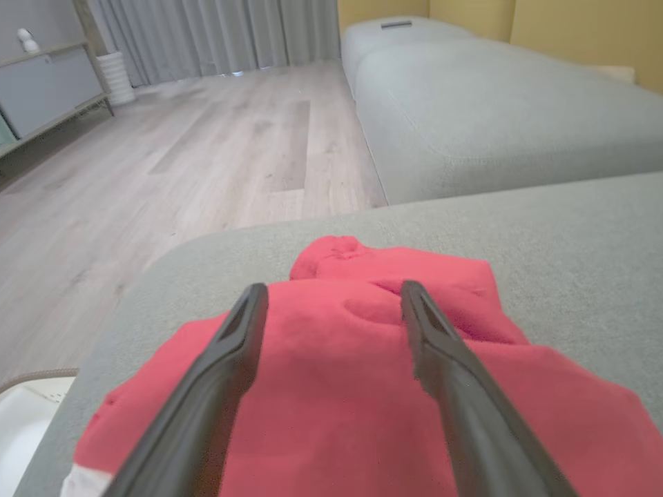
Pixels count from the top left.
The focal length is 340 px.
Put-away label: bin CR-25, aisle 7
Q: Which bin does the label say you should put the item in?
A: The label says bin CR-25.
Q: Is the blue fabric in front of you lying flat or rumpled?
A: It's rumpled, but red, not blue.
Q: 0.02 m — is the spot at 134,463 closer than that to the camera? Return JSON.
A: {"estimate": false}
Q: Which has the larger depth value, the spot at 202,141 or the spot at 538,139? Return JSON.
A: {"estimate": "spot at 202,141"}
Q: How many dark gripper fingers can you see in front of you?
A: Two gripper fingers
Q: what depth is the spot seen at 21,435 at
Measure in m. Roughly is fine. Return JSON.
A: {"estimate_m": 0.49}
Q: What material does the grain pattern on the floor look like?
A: Wood
